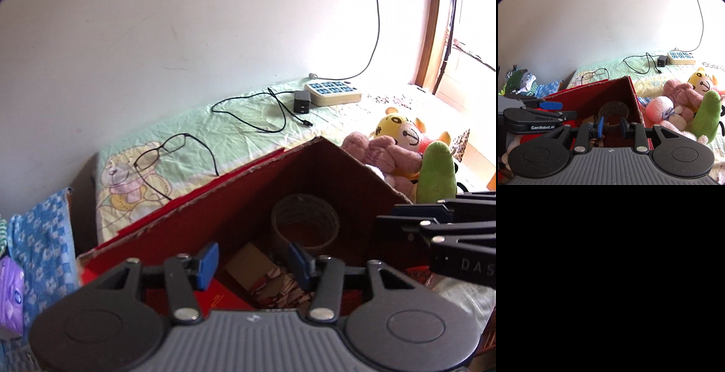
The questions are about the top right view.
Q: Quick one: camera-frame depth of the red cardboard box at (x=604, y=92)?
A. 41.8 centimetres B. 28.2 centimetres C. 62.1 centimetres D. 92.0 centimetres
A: B. 28.2 centimetres
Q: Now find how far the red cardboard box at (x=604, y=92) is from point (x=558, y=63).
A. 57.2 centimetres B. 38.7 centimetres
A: A. 57.2 centimetres
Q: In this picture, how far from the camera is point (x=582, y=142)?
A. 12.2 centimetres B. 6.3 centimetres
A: B. 6.3 centimetres
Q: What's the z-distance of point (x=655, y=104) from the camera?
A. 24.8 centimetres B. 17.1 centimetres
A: A. 24.8 centimetres
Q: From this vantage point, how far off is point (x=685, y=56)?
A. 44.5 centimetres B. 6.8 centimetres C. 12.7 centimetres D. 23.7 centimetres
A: A. 44.5 centimetres
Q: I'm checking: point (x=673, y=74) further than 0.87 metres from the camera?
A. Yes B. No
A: B. No
